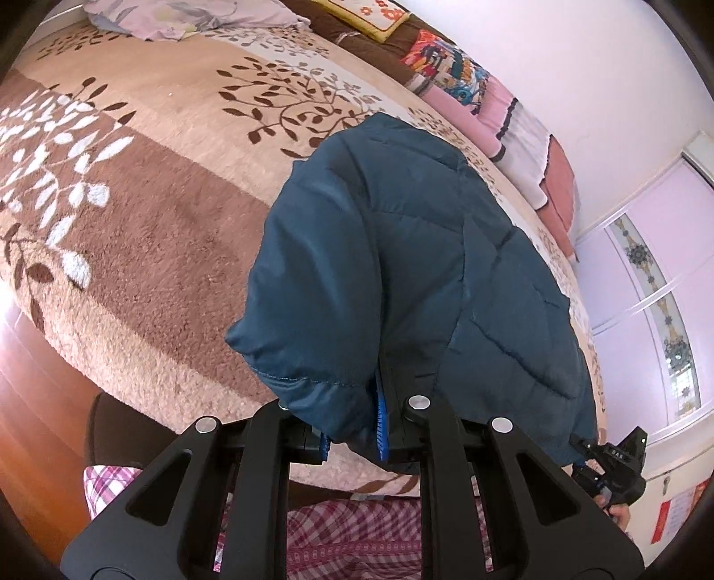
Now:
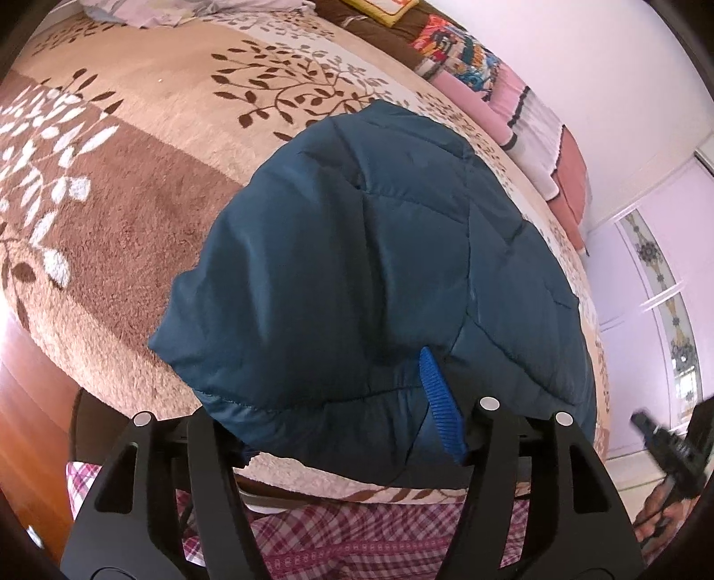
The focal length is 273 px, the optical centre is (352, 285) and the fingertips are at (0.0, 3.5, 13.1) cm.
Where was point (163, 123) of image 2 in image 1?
[178, 136]
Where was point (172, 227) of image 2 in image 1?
[192, 234]
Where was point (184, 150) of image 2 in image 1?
[200, 163]
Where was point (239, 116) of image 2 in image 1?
[248, 132]
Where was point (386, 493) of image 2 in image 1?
[395, 484]
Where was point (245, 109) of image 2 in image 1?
[253, 126]
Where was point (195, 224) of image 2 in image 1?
[214, 232]
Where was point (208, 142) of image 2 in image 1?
[221, 156]
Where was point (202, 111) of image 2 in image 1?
[213, 126]
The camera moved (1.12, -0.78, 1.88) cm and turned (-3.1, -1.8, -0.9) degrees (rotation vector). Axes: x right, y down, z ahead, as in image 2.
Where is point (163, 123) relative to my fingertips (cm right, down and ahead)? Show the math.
Match in image 1: (178, 136)
Lens distortion: too large to triangulate
Depth ~ 15.5 cm
Right of the camera ~ -15.7 cm
Down from the camera ~ -13.5 cm
From the fingertips = (right, down, depth) - fingertips = (-15.7, -13.5, 15.5) - (0.0, 3.5, 13.1) = (-15.7, -17.0, 2.4) cm
Between the fingers? no
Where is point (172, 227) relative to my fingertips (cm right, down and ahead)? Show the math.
Match in image 1: (192, 234)
Lens distortion: too large to triangulate
Depth ~ 14.1 cm
Right of the camera ~ -11.3 cm
Down from the camera ~ -3.7 cm
From the fingertips = (right, down, depth) - fingertips = (-11.3, -3.7, 14.1) - (0.0, 3.5, 13.1) = (-11.3, -7.2, 1.0) cm
Between the fingers? no
